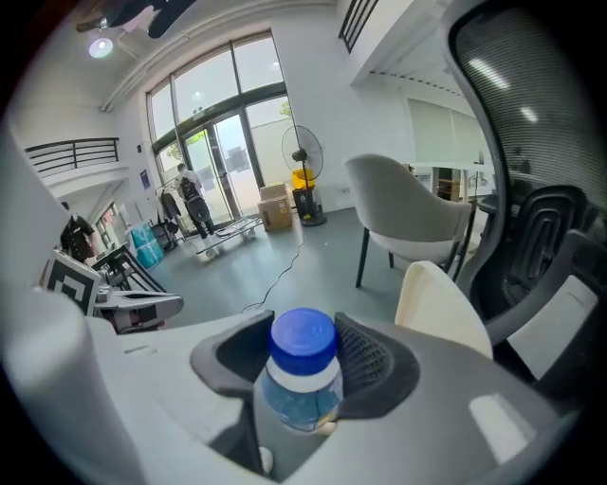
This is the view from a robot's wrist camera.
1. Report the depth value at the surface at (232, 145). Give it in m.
2.498
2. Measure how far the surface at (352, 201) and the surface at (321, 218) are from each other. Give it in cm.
81.7
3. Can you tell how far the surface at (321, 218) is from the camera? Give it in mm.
2414
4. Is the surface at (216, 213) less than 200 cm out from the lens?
No
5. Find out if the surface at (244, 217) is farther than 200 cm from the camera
Yes
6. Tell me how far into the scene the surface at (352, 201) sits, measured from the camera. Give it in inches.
105.7
